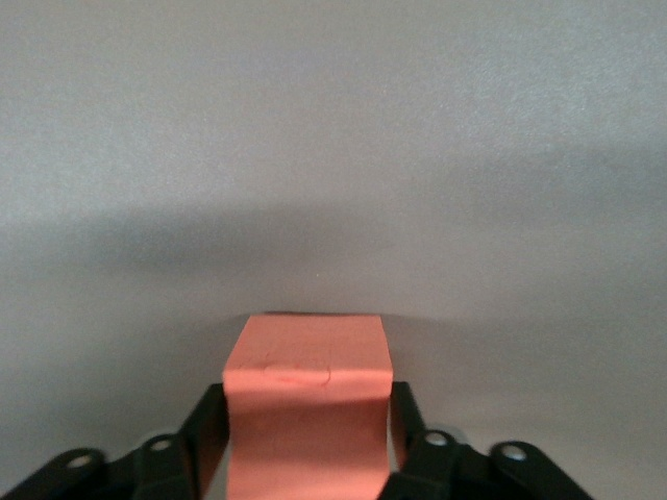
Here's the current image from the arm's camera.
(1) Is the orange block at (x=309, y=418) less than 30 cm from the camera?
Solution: yes
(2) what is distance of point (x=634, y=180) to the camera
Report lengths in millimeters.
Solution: The distance between the lens and point (x=634, y=180) is 173 mm.
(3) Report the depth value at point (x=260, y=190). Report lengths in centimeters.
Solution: In camera coordinates, point (x=260, y=190) has a depth of 18.0 cm.
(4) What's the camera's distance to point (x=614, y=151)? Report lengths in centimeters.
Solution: The camera is separated from point (x=614, y=151) by 17.1 cm.
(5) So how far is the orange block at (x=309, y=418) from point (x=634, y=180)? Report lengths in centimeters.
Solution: The vector from the orange block at (x=309, y=418) to point (x=634, y=180) has a length of 16.8 cm.
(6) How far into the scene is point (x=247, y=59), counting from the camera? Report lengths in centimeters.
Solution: Along the camera's viewing axis, point (x=247, y=59) is 17.0 cm out.
